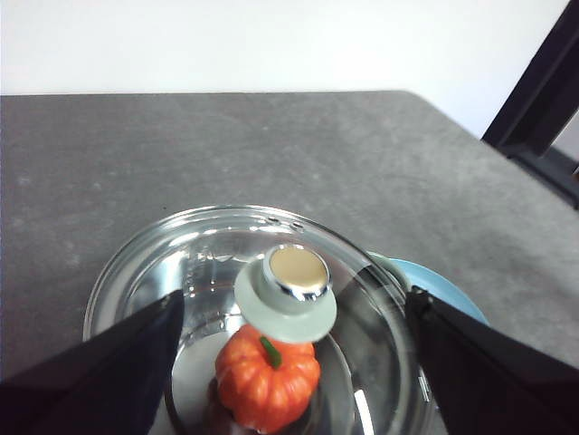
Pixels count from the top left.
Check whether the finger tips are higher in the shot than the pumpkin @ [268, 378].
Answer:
yes
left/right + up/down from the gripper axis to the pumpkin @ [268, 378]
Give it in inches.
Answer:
0.8 in to the left, 5.6 in down
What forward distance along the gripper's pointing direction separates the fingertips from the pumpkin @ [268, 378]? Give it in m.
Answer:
0.126 m
